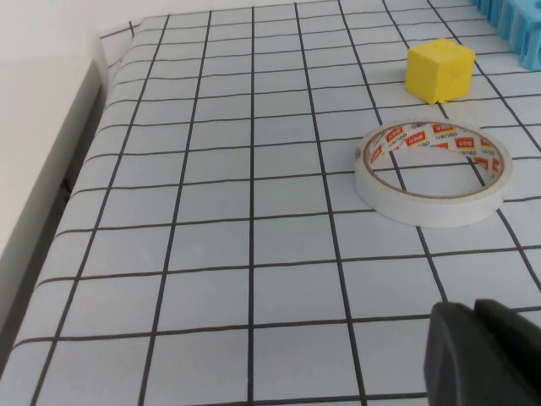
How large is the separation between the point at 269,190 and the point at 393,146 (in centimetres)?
10.1

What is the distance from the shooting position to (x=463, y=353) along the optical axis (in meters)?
0.088

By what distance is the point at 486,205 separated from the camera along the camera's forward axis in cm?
31.2

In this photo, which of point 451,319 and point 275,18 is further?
point 275,18

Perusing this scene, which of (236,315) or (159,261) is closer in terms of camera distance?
(236,315)

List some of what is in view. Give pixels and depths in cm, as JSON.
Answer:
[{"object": "tape roll", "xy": [433, 177], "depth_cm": 35.5}, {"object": "yellow cube", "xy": [439, 69], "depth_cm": 40.7}]

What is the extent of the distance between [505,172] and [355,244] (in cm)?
10.6

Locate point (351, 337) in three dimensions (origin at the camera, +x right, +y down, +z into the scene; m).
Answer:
(0.040, 0.065, 0.260)

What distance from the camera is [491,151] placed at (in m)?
0.348

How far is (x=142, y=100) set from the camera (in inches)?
18.72

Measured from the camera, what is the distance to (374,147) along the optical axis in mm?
368

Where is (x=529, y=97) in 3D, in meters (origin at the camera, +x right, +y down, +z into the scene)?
(0.213, -0.092, 0.430)

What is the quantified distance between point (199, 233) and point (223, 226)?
16 millimetres

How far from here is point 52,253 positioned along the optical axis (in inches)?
12.78

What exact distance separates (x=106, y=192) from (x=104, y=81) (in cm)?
38.2

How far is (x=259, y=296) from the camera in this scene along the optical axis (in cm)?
28.4

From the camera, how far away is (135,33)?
64.5 centimetres

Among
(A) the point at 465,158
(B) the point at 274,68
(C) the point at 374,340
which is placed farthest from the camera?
(B) the point at 274,68
